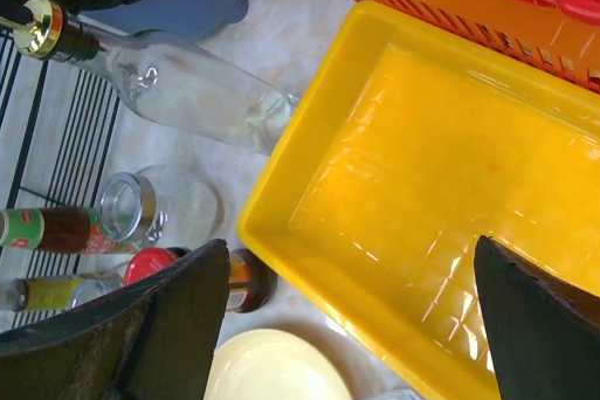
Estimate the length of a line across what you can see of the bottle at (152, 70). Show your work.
Actual span: about 6.1 cm
Endpoints: (134, 112), (169, 34)
Span in pixels = sqrt((169 - 134)^2 + (112 - 34)^2) = 85 px
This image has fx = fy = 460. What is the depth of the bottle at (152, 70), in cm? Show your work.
Depth = focal length * actual span / span in pixels = 460 * 6.1 / 85 = 33.0 cm
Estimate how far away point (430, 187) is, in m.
0.415
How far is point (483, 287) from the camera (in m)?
0.138
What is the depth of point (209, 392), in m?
0.472
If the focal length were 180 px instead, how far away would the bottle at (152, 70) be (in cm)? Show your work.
Depth = focal length * actual span / span in pixels = 180 * 6.1 / 85 = 12.9 cm
